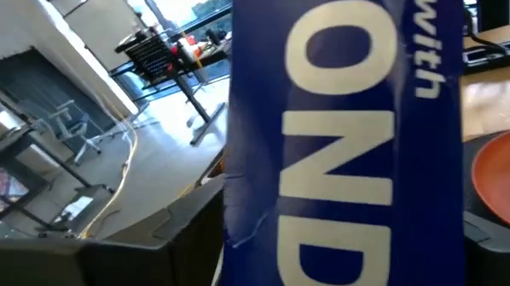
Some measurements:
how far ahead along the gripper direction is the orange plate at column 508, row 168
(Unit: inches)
9.7 in more.
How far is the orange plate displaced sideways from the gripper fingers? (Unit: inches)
It's 12.3 in right.
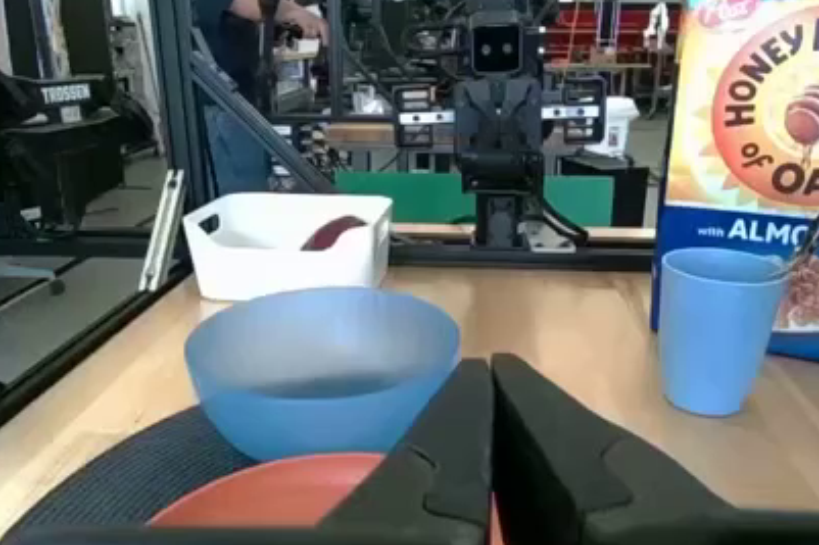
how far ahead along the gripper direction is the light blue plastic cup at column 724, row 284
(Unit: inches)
11.2 in more.
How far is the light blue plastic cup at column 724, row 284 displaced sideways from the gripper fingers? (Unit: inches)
It's 7.1 in right.
